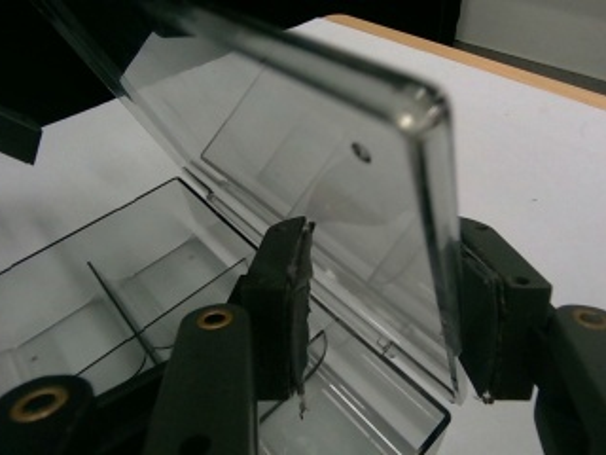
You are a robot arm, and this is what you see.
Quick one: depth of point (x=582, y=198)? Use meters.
0.239
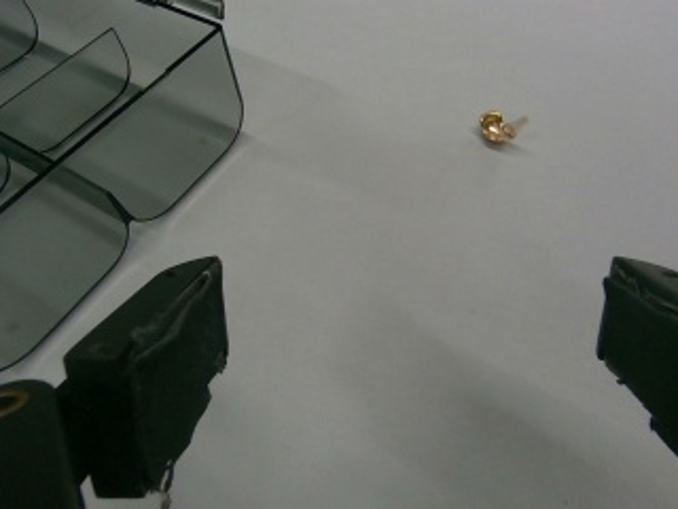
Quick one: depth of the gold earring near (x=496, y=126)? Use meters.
0.170
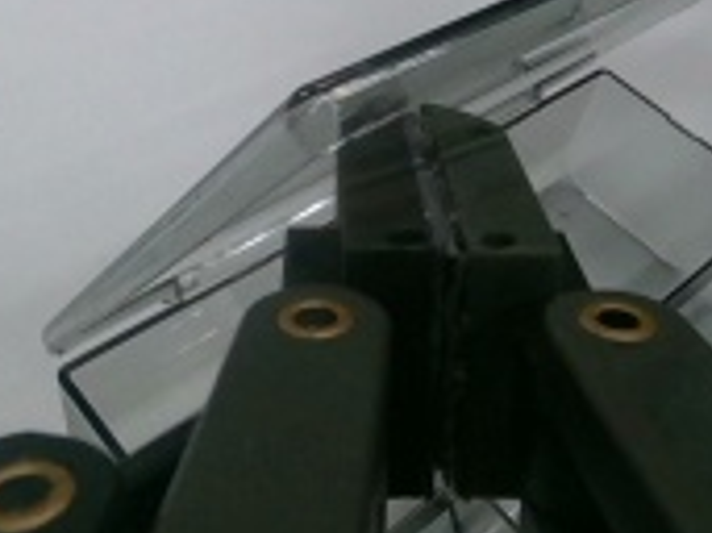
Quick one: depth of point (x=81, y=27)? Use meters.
0.308
